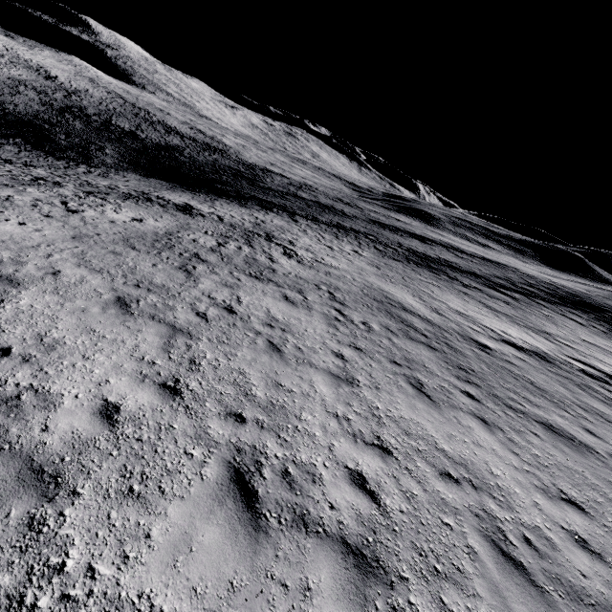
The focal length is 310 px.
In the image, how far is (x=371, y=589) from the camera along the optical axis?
365 cm

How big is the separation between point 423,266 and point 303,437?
2894 cm

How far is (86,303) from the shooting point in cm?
741

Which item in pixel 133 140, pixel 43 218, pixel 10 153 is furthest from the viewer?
pixel 133 140

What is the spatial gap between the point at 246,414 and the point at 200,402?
86 centimetres

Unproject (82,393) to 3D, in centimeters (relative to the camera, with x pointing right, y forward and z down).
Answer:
(-359, 492, 141)

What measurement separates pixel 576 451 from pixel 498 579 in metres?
5.94

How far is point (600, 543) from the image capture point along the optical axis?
215 inches

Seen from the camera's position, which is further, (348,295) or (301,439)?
(348,295)

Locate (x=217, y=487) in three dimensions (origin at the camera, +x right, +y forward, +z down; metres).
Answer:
(-1.21, 4.20, 2.49)

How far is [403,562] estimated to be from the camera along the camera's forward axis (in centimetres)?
405

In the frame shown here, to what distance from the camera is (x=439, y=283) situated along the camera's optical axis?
2623 centimetres

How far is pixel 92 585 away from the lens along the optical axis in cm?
292

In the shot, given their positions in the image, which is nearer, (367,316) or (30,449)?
(30,449)

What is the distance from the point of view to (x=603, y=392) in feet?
45.9

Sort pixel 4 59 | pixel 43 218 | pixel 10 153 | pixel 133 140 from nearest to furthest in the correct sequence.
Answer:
pixel 43 218 → pixel 10 153 → pixel 133 140 → pixel 4 59

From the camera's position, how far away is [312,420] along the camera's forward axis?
6043mm

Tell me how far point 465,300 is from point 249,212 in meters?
23.7

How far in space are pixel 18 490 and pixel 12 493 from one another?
0.18 feet

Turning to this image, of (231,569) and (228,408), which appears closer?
(231,569)

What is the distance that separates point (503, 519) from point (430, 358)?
20.0 feet

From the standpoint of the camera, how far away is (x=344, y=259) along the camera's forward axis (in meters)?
23.9

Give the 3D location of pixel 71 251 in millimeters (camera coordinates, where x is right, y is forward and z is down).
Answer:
(-7774, 10133, -1821)
